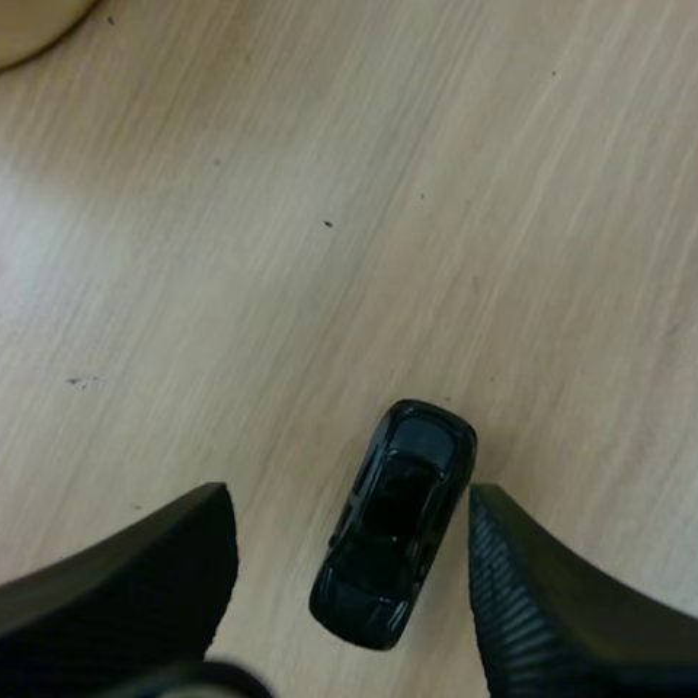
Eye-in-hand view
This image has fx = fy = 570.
The longest visible dimension of the small black car is 0.066m.
The real width of the small black car is roughly 0.027m.
Looking through the camera, the small black car is about 0.146m away.
